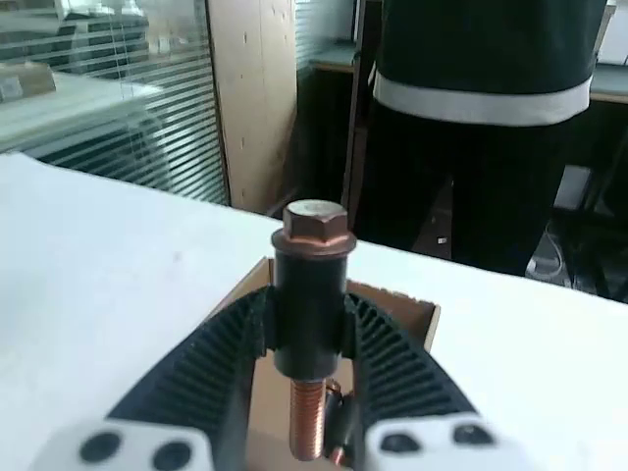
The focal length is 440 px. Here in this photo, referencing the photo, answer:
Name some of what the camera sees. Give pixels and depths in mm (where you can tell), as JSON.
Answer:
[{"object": "thread", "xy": [308, 427]}, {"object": "copper bolt", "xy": [315, 224], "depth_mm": 115}, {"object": "black sleeve", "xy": [308, 304], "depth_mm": 123}]

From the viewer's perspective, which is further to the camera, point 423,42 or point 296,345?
point 423,42

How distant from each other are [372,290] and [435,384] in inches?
11.65

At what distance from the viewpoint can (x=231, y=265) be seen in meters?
0.49

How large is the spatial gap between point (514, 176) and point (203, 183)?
106.0cm

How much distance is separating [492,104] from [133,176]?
94.6cm

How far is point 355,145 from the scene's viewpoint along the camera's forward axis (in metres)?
1.60

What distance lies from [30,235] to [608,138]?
2.31 m

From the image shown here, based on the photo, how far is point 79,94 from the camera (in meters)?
1.05

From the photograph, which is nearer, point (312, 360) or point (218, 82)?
point (312, 360)

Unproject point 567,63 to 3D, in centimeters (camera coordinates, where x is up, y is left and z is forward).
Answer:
(25.9, -36.8, 66.7)

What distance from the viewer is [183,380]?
93 mm

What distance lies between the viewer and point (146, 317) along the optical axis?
396 mm

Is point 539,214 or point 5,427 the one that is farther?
point 539,214

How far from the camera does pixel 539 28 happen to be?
64.0cm

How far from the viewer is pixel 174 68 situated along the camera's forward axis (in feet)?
4.26

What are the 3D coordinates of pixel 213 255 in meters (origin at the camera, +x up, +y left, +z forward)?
(-0.022, 0.123, 0.499)

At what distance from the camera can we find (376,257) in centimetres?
53.6
